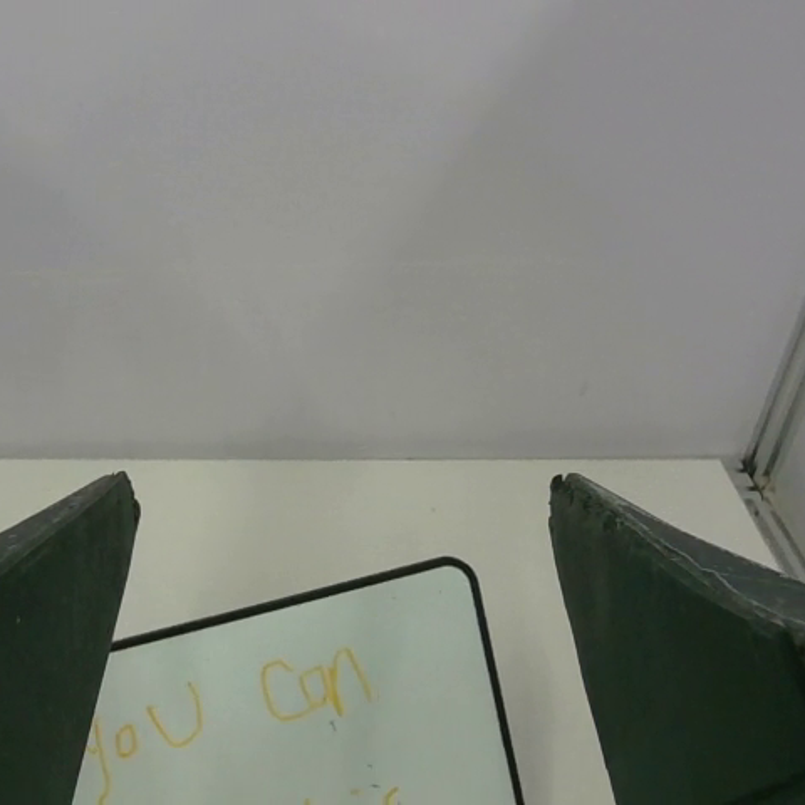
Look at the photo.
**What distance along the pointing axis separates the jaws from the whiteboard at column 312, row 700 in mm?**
57

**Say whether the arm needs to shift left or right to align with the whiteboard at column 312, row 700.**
left

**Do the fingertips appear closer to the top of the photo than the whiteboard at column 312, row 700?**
yes

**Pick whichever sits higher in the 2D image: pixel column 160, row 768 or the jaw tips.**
the jaw tips

